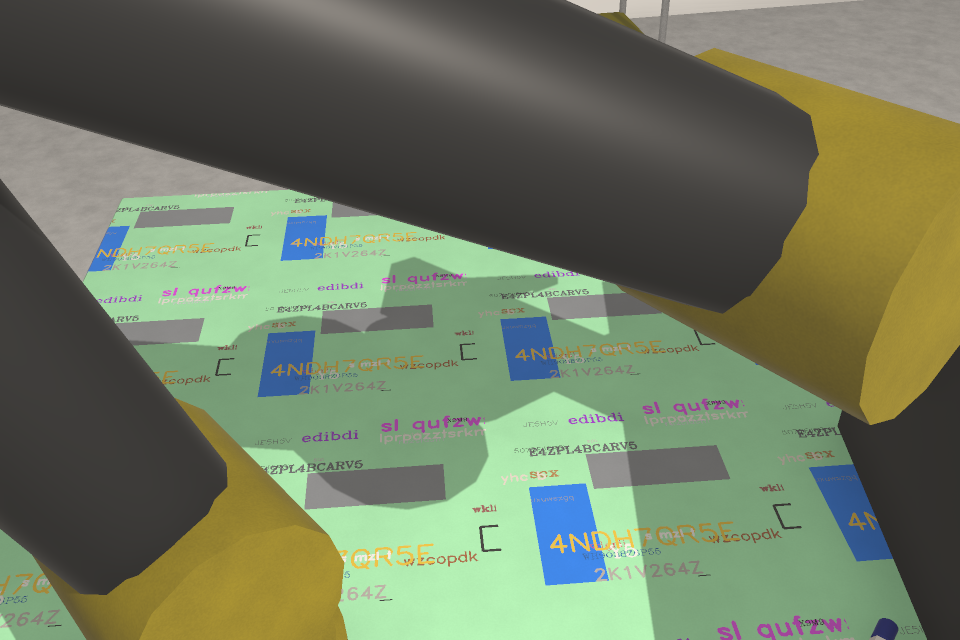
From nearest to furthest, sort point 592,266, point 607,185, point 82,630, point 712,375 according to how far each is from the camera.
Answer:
1. point 607,185
2. point 592,266
3. point 82,630
4. point 712,375

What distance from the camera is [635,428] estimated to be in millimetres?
527

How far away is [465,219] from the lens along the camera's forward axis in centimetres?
21.2

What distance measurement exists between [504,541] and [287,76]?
1.079 feet

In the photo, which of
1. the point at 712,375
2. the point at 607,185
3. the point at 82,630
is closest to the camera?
the point at 607,185

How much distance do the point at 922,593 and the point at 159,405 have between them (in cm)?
34.1

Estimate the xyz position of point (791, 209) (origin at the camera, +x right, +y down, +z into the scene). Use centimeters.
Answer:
(7.7, -2.7, 22.9)

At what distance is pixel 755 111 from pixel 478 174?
2.99 inches

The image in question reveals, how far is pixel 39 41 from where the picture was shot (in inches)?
6.46

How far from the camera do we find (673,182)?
215 mm

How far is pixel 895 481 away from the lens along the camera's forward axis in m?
0.45

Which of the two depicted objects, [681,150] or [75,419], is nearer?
[681,150]

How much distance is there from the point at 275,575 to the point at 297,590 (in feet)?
0.05

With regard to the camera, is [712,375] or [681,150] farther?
[712,375]

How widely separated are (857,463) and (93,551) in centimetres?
38.5

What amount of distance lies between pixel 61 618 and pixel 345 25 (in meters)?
0.36

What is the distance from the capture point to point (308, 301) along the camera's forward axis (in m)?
0.63

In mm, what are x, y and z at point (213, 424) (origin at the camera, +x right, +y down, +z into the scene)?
(-103, 40, 361)

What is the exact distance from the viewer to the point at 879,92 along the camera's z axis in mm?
3021

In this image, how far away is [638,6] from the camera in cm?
362.2

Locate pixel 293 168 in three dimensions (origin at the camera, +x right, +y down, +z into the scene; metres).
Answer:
(-0.039, -0.032, 0.195)

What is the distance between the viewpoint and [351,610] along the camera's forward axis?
1.414ft
